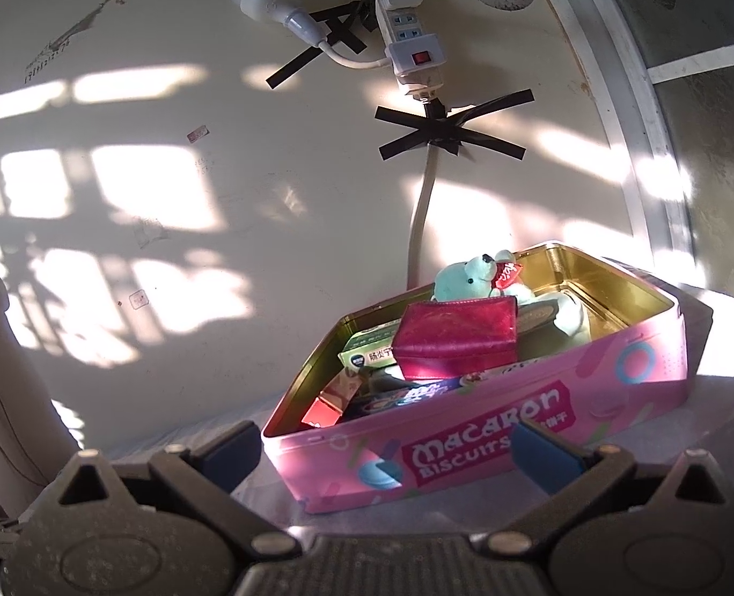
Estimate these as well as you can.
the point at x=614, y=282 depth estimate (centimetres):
31
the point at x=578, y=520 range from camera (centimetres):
6
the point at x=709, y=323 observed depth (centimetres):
25
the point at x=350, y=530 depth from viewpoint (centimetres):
24
